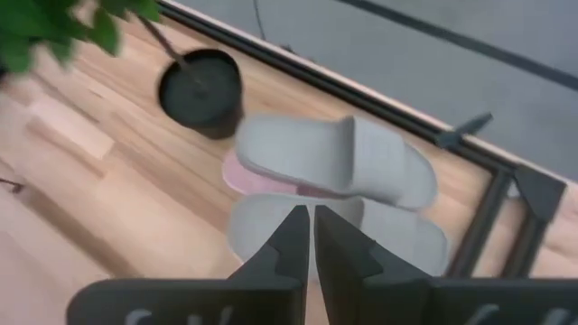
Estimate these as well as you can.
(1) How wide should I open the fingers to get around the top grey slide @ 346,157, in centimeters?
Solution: 9.7cm.
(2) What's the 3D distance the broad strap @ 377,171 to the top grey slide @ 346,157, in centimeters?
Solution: 4.0cm.
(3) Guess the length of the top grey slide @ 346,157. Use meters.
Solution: 0.259m.
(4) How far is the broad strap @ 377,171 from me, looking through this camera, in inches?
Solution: 13.4in.
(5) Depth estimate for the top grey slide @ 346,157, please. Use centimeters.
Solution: 35.1cm.
